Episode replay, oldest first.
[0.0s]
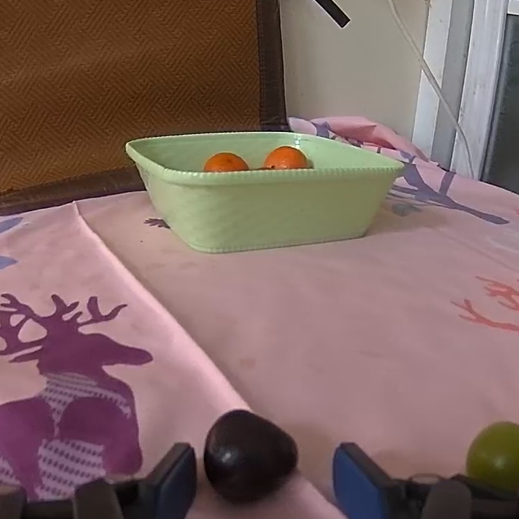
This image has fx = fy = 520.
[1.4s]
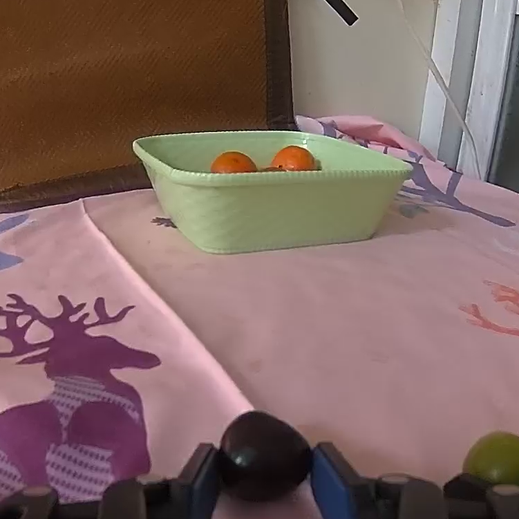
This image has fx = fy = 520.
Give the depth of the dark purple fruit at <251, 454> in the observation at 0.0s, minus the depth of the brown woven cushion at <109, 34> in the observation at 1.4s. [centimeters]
-28.4 centimeters
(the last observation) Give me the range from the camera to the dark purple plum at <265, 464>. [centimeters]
14.4 centimeters
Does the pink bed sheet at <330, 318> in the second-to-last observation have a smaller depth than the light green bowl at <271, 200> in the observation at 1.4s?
yes
